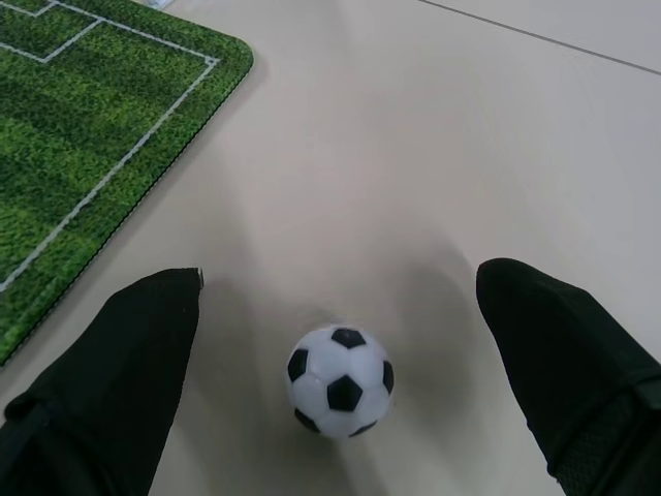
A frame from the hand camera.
Q: The soccer ball at (341,377) — how wide is it in reality? [centimetres]
A: 1.9 centimetres
